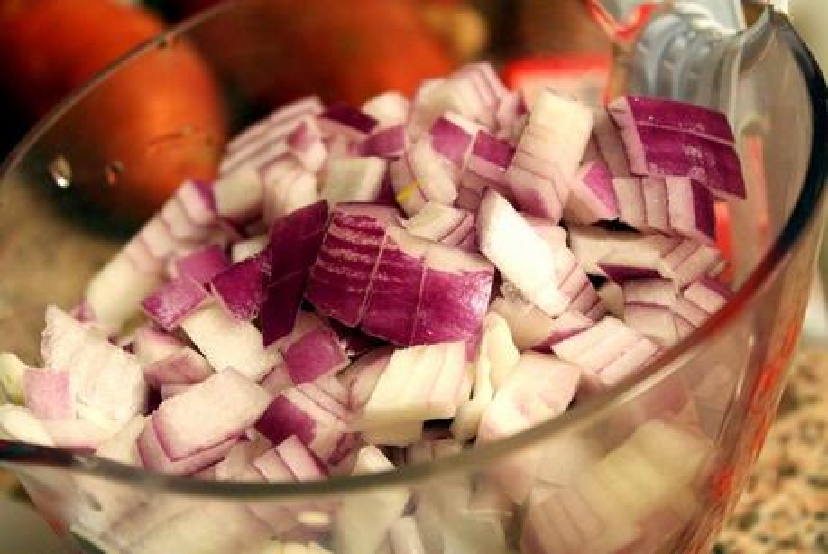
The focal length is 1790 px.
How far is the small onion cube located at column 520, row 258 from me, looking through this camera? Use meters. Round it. That's 0.23 m.
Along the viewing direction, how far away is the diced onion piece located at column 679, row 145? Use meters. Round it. Looks like 0.24 m.
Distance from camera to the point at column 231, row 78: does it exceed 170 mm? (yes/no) Yes
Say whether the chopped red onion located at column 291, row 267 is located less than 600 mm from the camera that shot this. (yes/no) Yes
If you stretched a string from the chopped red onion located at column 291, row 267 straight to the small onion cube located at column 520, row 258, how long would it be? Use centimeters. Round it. Roughly 3 cm.
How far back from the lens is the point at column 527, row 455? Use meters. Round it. Around 0.19 m.
